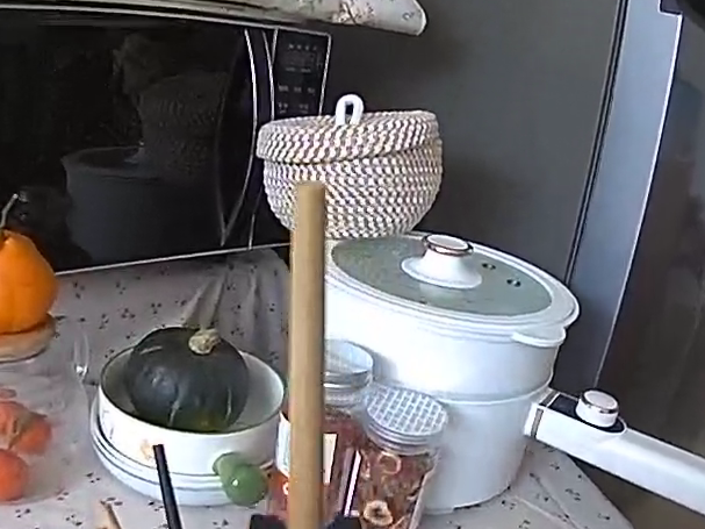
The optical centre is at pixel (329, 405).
Q1. What are the coordinates, in m, of the squash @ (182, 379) in a camera-centered frame with axes x right, y up, z forward?
A1. [-0.091, -0.016, 0.535]

